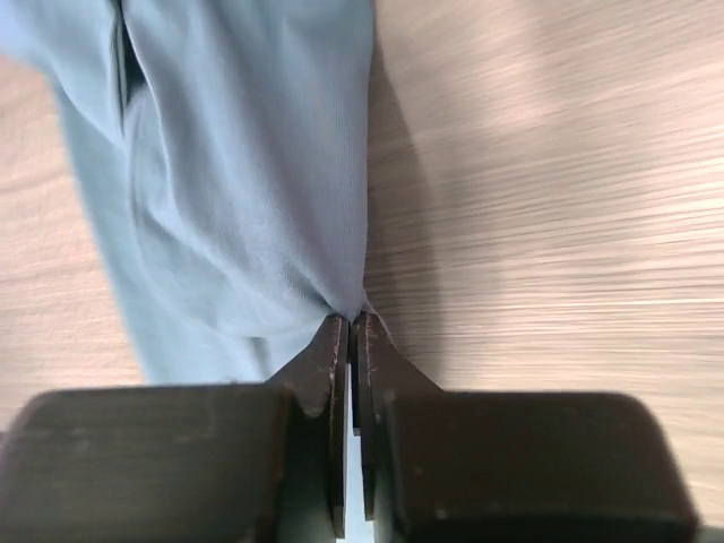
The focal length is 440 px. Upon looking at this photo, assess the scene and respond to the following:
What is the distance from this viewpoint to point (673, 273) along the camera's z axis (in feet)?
0.560

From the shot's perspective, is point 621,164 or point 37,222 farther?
point 37,222

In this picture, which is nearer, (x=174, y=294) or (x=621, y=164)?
(x=621, y=164)

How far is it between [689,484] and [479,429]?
23.1 cm

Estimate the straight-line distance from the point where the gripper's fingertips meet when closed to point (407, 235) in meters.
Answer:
0.072

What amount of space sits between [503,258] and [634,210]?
5.2 cm

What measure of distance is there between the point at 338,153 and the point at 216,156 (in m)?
0.067

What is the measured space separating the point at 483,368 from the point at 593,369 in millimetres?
48

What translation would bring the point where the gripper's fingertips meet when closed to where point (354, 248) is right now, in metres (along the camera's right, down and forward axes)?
(-0.001, -0.028, 0.051)

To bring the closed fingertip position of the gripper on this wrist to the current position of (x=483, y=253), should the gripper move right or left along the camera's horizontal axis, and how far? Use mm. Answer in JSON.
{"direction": "right", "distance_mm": 56}

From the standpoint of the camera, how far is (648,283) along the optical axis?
175mm

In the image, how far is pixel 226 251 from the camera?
8.99 inches

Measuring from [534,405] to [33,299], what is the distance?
42.3 cm

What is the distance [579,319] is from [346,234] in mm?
108

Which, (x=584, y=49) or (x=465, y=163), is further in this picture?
(x=465, y=163)

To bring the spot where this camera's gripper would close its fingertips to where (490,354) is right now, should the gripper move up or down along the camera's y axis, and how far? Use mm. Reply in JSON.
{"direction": "down", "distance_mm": 22}

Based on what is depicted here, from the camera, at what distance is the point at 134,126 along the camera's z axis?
0.783 ft

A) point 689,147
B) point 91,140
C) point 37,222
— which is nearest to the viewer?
point 689,147

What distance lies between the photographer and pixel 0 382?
1.398ft

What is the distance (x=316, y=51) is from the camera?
0.187 metres

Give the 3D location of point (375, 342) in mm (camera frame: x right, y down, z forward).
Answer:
(3, 18, 111)

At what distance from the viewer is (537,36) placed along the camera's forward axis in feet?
0.528

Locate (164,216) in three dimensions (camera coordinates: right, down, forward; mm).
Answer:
(-111, -30, 245)

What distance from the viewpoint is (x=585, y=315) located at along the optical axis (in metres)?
0.189

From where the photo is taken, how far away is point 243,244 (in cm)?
22.5

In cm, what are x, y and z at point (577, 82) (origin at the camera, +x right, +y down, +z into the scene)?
(7.9, -6.9, 16.1)

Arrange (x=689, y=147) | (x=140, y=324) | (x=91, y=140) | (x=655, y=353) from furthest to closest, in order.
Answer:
(x=140, y=324), (x=91, y=140), (x=655, y=353), (x=689, y=147)
